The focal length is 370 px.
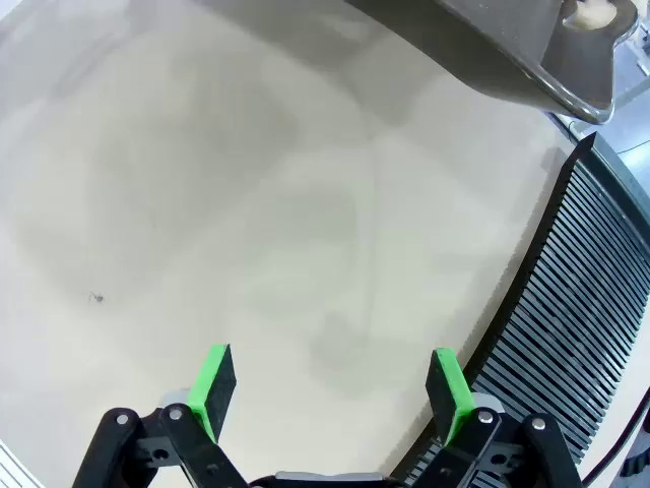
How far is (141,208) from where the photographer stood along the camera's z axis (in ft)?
0.833

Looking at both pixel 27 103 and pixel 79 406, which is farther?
pixel 27 103

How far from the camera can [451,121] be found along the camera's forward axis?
306 millimetres

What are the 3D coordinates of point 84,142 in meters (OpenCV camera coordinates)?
(-0.205, -0.095, 0.253)

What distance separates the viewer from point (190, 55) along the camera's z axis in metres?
0.279

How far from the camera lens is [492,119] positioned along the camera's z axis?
31.5cm

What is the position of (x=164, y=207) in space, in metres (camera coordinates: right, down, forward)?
(-0.122, -0.035, 0.257)

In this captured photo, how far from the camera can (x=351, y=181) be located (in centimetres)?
28.1

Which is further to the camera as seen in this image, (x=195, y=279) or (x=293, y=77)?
(x=293, y=77)

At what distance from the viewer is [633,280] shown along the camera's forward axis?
0.955 ft

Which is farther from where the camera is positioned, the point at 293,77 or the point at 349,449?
the point at 293,77

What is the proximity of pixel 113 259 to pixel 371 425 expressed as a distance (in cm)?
23.3

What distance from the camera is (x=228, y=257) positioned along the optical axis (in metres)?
0.259

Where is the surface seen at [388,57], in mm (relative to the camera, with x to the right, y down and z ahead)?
(61, -187, 308)

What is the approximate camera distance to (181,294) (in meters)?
0.250

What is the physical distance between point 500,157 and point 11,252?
0.452 m

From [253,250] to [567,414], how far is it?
0.313 metres

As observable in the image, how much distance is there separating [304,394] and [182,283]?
0.395ft

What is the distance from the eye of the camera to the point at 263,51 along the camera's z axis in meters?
0.289

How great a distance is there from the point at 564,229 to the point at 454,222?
0.372 ft

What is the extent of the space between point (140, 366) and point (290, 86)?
0.836 feet
